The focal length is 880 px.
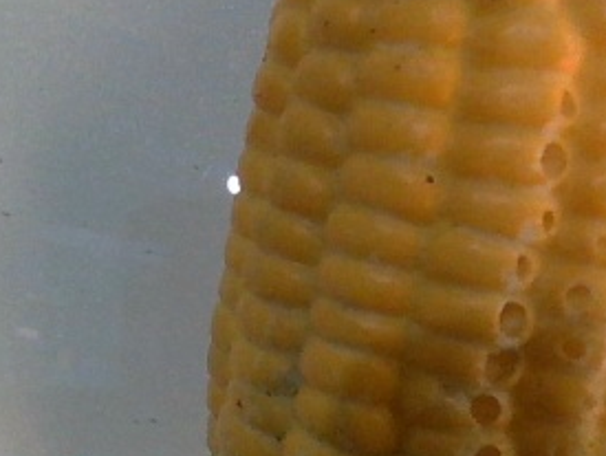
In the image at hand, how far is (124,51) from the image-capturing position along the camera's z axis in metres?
0.11

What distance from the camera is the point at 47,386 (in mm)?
123

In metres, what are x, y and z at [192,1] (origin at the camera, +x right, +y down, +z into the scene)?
(-0.013, -0.027, 0.108)

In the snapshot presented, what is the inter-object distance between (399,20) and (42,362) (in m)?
0.08

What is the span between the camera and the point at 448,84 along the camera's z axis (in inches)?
2.37

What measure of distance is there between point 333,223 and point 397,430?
1.6cm

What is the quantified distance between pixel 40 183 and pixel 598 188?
77 mm

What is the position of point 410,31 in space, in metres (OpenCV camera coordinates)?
(0.008, -0.014, 0.061)

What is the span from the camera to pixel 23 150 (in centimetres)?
11.4

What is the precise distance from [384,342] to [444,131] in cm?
1.5

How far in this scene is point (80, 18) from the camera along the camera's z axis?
0.358 feet

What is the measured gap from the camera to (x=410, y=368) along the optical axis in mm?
62

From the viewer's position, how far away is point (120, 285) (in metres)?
0.12

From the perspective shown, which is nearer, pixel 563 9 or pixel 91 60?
pixel 563 9

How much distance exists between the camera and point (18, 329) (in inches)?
4.75

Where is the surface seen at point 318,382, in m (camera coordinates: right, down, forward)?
(0.001, 0.011, 0.065)

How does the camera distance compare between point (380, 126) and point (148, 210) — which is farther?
point (148, 210)

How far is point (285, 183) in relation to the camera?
0.222 ft

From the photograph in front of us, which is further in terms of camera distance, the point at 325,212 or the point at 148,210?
the point at 148,210
